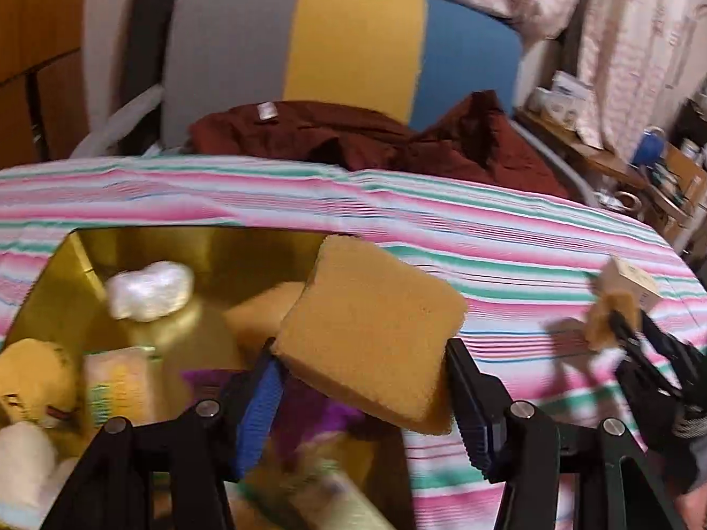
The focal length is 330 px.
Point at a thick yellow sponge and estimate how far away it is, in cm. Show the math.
Position in the image: (371, 327)
Edges: (300, 294), (443, 366)
Size in pixels = √((443 − 300)² + (366 − 294)²) = 160 px
Actual size ≈ 5.4 cm
Depth = focal length × actual size / size in pixels = 330 × 5.4 / 160 = 11.1 cm
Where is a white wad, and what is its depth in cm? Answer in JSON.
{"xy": [151, 286], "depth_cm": 21.3}
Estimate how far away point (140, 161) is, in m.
0.400
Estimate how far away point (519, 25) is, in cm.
84.8
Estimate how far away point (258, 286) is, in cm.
27.6
